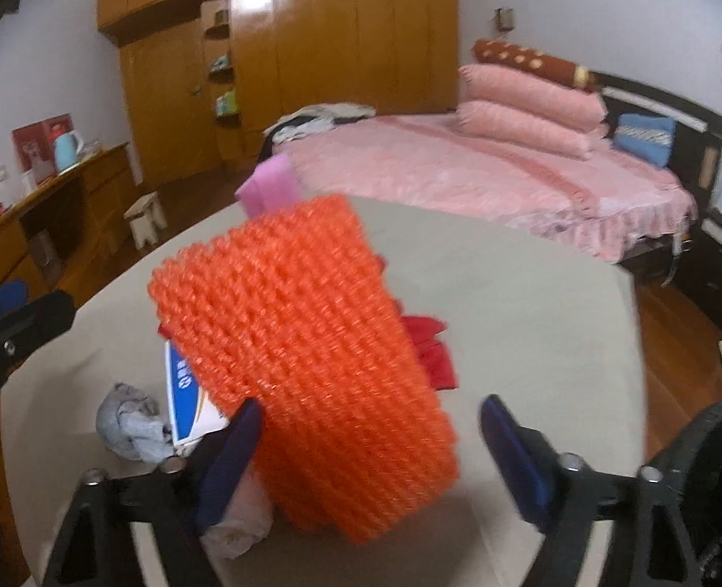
Between the point at (549, 374) and the point at (123, 417), the nearer to the camera turns out to be the point at (123, 417).
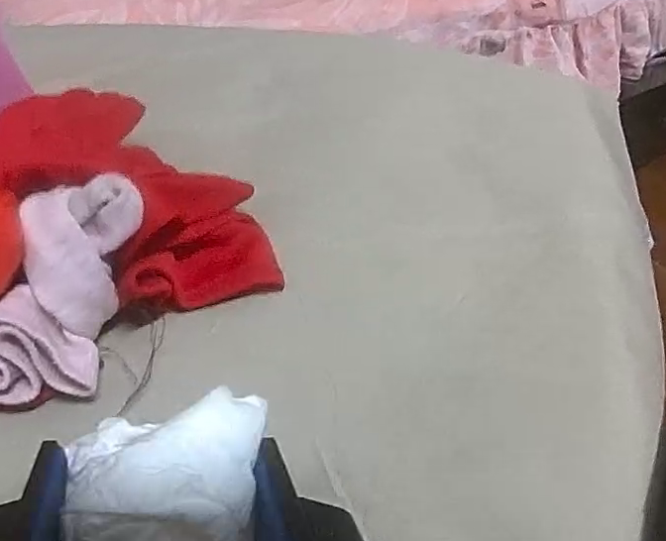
Between the point at (210, 429) and the point at (491, 47), the nearer to the camera turns out to be the point at (210, 429).
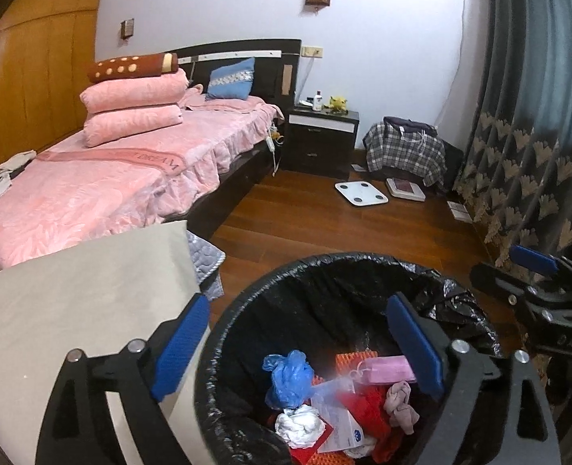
Between the point at (328, 400) and the point at (402, 330), the nearer to the camera turns out to be the point at (402, 330).
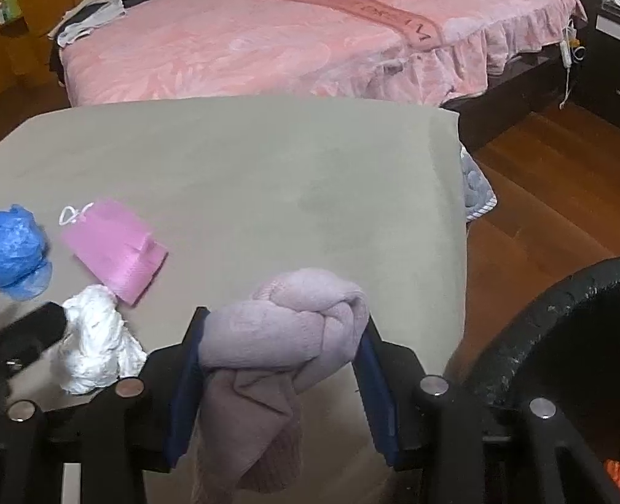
Between the point at (90, 6) and the point at (252, 6), the nearer to the camera turns out to be the point at (252, 6).
